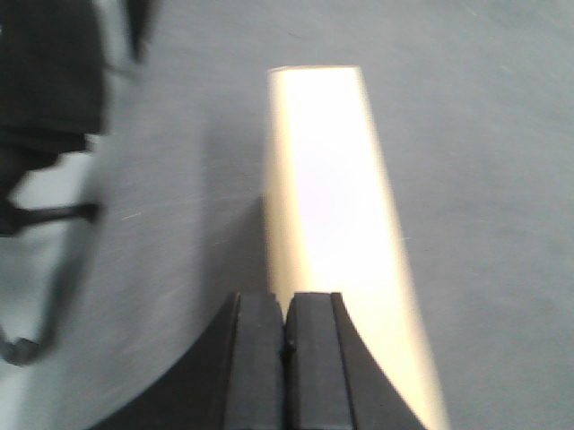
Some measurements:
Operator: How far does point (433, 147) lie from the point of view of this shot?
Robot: Point (433, 147) has a depth from the camera of 483mm.
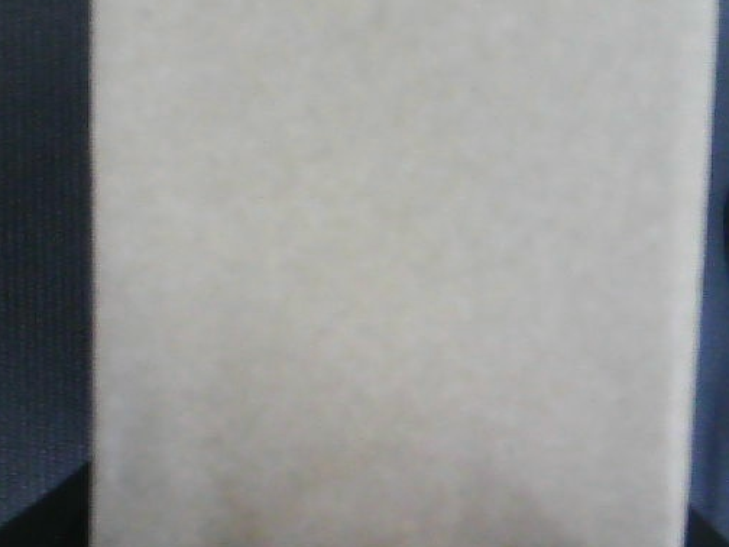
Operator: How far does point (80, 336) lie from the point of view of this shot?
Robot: Point (80, 336) has a depth from the camera of 217mm.
